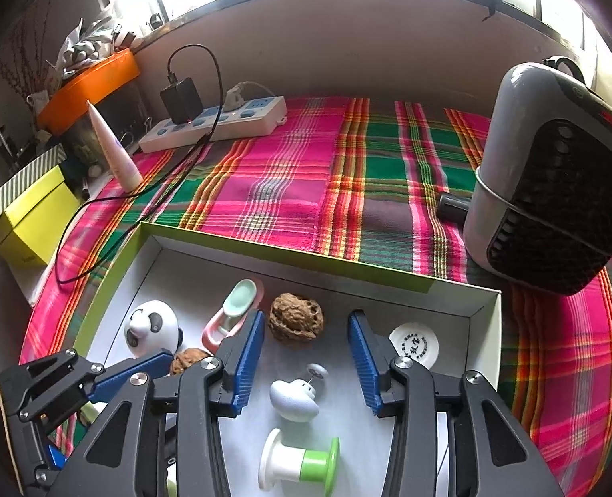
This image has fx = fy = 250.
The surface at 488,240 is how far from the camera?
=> ~0.109m
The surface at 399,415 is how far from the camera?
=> ~0.061m
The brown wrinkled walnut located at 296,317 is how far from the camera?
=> ~0.110m
